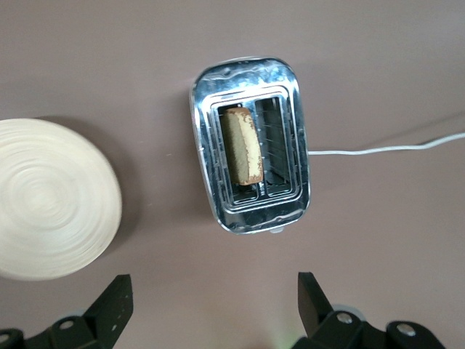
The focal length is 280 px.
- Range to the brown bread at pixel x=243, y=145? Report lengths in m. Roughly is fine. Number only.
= 0.38
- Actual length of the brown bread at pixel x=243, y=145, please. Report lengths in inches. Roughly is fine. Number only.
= 4
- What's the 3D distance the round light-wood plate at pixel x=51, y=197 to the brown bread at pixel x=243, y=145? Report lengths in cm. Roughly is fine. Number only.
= 41
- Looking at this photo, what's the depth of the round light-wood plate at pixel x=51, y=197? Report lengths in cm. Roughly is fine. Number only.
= 54
